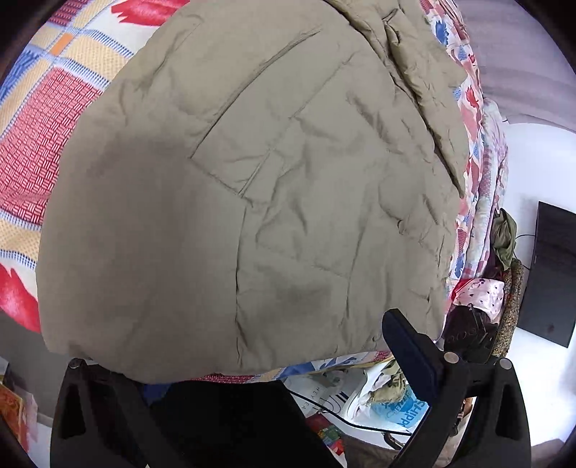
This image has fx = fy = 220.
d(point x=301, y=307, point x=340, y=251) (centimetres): 5.5
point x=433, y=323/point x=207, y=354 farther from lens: point x=433, y=323
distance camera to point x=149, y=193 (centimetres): 10.0
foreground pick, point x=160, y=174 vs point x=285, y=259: point x=160, y=174
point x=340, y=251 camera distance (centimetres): 17.6
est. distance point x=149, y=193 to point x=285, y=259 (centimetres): 9.7
